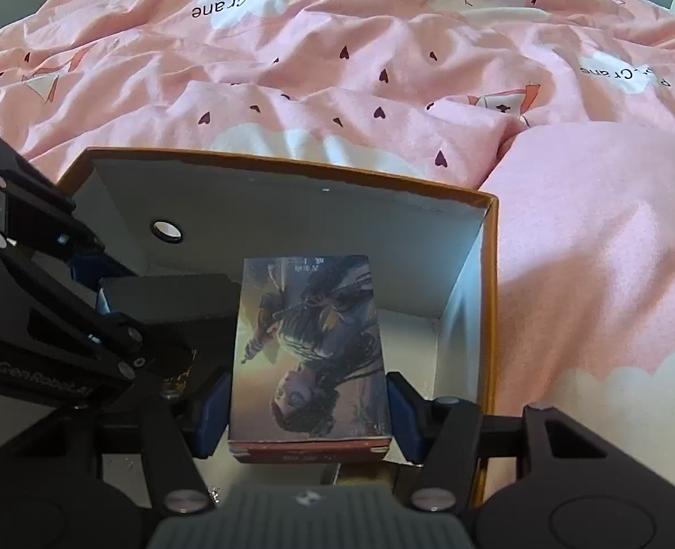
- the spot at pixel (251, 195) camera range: 0.201 metres
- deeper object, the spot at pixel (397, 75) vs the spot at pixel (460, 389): the spot at pixel (397, 75)
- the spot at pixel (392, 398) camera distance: 0.114 metres
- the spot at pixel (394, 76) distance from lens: 0.345 metres
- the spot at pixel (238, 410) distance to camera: 0.114 metres
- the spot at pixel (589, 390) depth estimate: 0.152 metres
